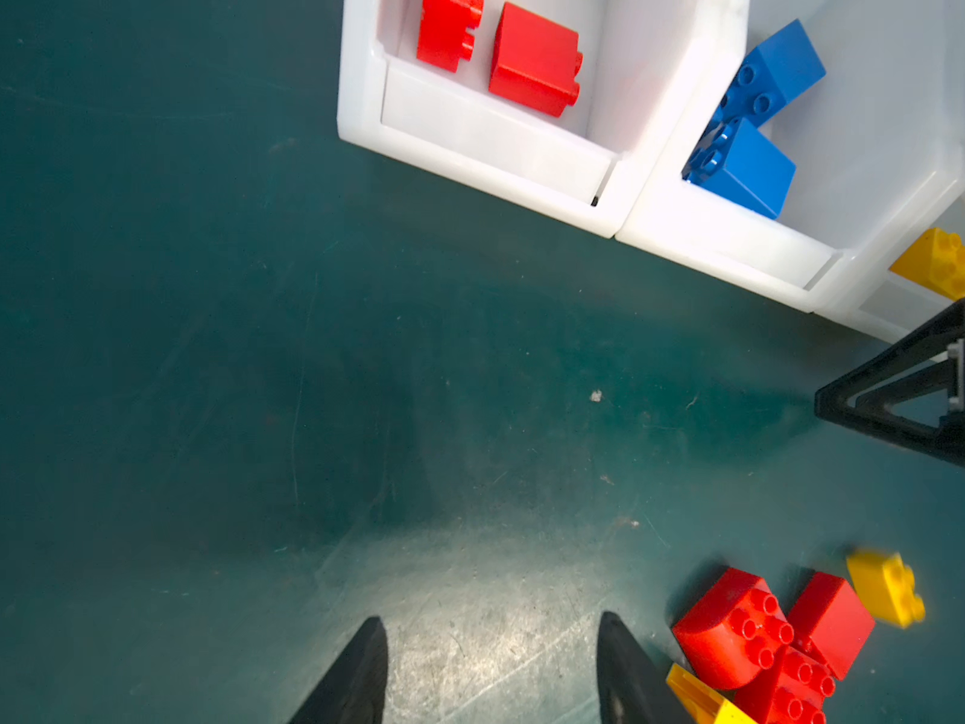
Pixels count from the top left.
how far is the red lego seen at <536, 61> away from the gripper tips
Report lengths in cm. Just the number.
20.9

How far away from the viewer does the blue lego seen at <781, 69> sit? Report lengths in cm. Just the number.
20.6

how much do i slide the jaws over and up or down so they're lined up on the blue lego seen at <781, 69>
Report lengths in cm.
right 14.7; up 12.6

